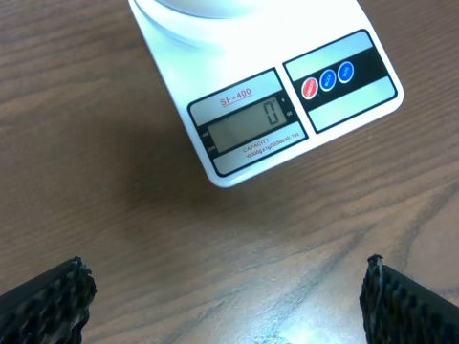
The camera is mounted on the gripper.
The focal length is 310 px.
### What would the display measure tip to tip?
5.1 centimeters.

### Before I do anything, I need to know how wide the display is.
2.0 centimeters.

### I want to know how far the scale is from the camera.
21.6 centimeters.

